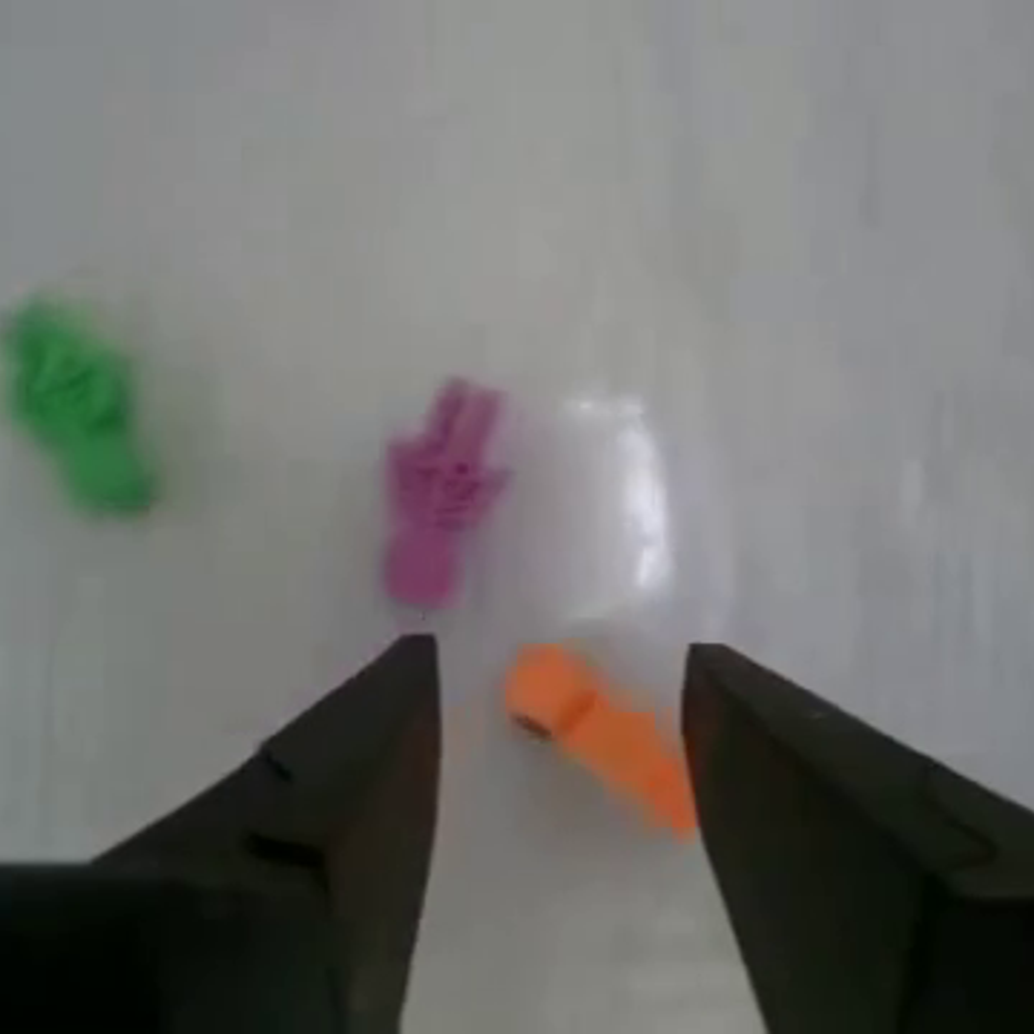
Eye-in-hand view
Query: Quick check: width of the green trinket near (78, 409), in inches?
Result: ~0.8 inches
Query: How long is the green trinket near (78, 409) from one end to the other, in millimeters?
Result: ~39 millimeters
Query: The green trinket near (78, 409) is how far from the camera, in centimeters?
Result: ~14.3 centimeters
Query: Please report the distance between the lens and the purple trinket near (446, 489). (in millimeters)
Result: ~149 millimeters
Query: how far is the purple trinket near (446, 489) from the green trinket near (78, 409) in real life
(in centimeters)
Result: ~5.8 centimeters
